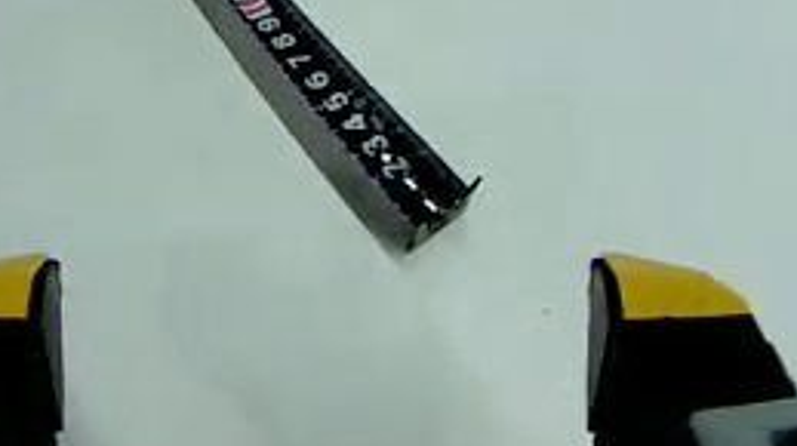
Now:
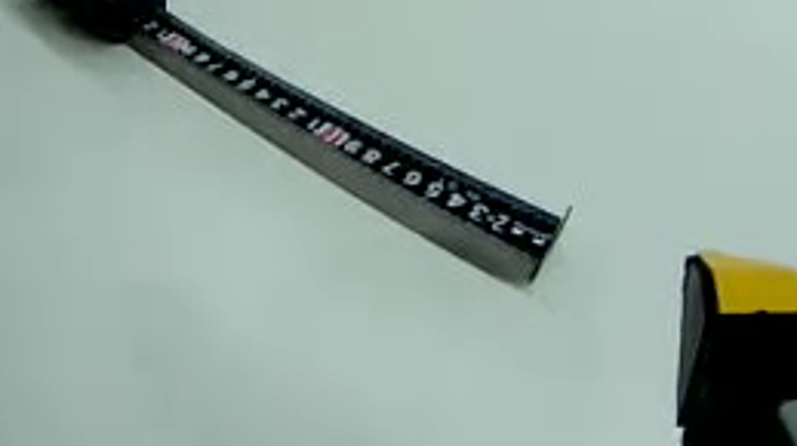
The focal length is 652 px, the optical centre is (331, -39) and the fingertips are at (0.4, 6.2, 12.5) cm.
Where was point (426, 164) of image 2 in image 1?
[339, 67]
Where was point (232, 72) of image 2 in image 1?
out of view
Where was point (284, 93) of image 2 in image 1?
out of view
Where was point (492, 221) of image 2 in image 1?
[386, 161]
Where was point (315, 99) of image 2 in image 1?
out of view
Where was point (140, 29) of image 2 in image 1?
out of view
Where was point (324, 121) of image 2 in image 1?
out of view
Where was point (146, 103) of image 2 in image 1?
out of view
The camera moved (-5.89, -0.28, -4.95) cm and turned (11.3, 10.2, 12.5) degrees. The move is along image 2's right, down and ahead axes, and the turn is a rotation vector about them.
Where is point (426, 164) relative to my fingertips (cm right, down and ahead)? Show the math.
Match in image 1: (339, 67)
Lens distortion: small
Without the rotation = (339, 67) rotated by (-11.3, -10.2, -12.5) degrees = (259, 215)
Shift in x = 259 - 426 = -167 px
Pixels from centre = 259 - 331 = -72 px
Depth = (focal length * move right - pixels from centre * move ahead) / shift = (652 * (-5.89) - (-72) * (-4.95)) / (-167) = (-3840.28 - 356.4) / (-167) = -4196.68 / (-167) = 25.1 cm
Right of the camera ~ 3.8 cm
Down from the camera ~ 8.1 cm
Offset = (right, down, depth) - fingertips = (3.8, 8.1, 25.1) - (0.4, 6.2, 12.5) = (3.4, 1.9, 12.6) cm
Is that point where the fingertips would close? no
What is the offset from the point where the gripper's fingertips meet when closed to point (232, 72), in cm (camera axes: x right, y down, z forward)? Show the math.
Match in image 1: out of view, so can't triangulate
Depth by eye ~ 29.7 cm
Right of the camera = (x - centre x) * depth / focal length = (232 - 331) * 29.7 / 652 = -4.5 cm
Down from the camera = (y - centre y) * depth / focal length = (72 - (-39)) * 29.7 / 652 = 5.1 cm
Offset = (right, down, depth) - fingertips = (-4.5, 5.1, 29.7) - (0.4, 6.2, 12.5) = (-4.9, -1.1, 17.2) cm
Is that point where the fingertips would close? no
